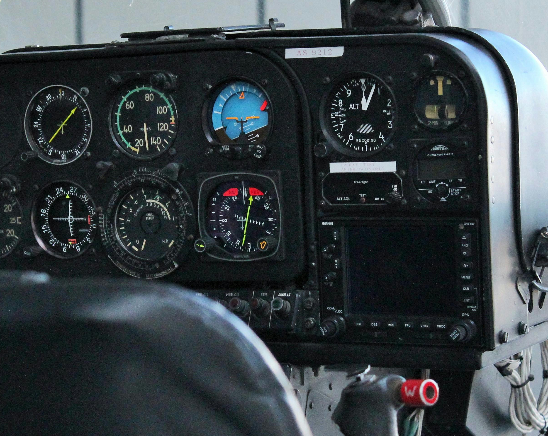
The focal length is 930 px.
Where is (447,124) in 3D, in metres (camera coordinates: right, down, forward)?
(0.34, -0.18, 1.84)

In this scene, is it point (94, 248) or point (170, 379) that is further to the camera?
point (94, 248)

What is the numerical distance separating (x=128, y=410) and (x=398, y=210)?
131 centimetres

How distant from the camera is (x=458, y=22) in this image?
2.76 metres

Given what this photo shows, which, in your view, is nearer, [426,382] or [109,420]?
[109,420]

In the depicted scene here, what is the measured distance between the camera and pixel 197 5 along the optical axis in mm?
3080

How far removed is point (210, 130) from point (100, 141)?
26 cm

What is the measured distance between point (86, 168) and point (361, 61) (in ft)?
2.20

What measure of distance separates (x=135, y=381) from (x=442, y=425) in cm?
156

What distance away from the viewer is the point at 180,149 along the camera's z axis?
6.68ft

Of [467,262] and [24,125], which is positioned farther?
[24,125]

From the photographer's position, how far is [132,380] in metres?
0.62

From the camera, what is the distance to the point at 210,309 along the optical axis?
2.09 feet

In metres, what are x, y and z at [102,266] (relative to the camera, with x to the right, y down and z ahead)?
(-0.39, 0.11, 2.10)

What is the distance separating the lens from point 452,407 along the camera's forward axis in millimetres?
2061

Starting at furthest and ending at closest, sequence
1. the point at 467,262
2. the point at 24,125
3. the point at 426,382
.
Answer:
the point at 24,125, the point at 467,262, the point at 426,382

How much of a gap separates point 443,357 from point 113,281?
1.30 metres

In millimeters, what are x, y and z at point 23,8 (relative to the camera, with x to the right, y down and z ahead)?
(-899, -756, 3308)

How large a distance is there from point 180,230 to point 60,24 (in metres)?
1.52

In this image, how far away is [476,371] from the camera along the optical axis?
2075 millimetres

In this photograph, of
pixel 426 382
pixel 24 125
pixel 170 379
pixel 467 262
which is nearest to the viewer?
pixel 170 379

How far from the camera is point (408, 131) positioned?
188cm

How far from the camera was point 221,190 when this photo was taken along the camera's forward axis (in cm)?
201
